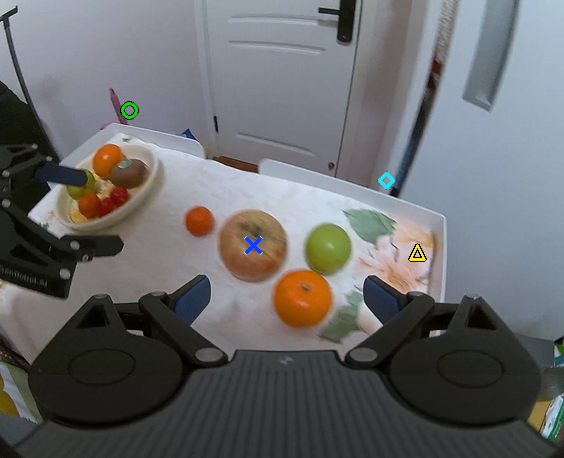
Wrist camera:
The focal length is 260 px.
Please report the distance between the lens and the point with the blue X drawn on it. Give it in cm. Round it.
I'd say 24 centimetres.
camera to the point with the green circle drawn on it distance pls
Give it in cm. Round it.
I'd say 93 centimetres.
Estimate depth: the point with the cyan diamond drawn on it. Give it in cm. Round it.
It's 40 centimetres away.
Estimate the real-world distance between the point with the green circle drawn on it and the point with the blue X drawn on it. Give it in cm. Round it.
Close to 107 centimetres.
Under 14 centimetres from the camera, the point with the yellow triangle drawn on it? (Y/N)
N
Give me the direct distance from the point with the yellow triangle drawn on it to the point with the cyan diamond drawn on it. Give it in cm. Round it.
Around 14 centimetres, point to point.
